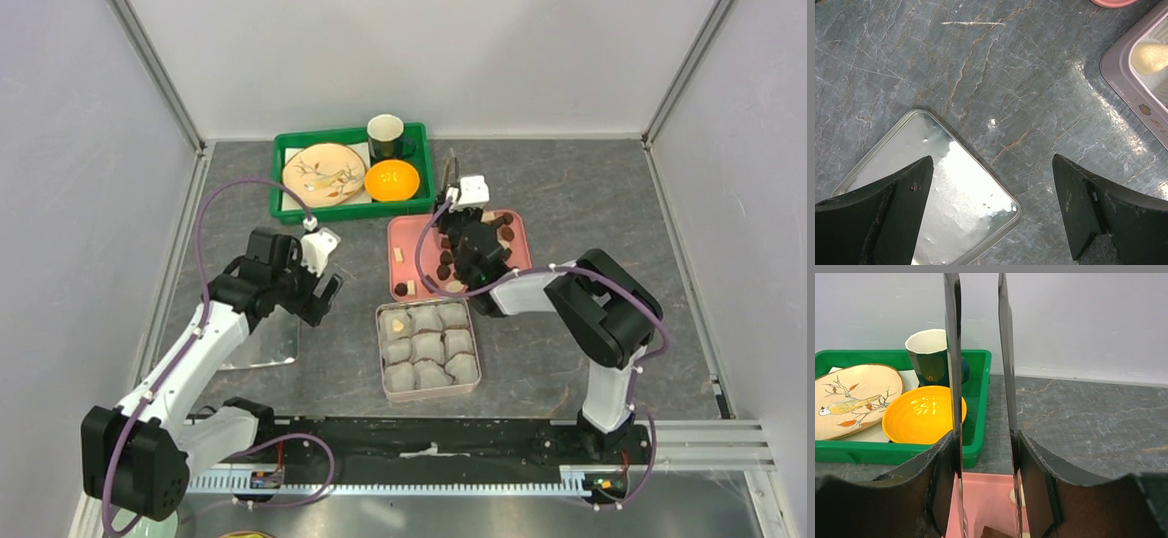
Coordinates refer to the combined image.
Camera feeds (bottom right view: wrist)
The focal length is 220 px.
In which direction and by how much should the end effector translate sideways to align with the pink tray at x=986, y=499? Answer in cm. Format: JSON Use signs: + is left.
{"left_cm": 0.3}
Please tell me the depth of the pink tray at x=986, y=499 as seen from the camera. Answer in cm. Format: JSON
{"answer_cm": 27.9}
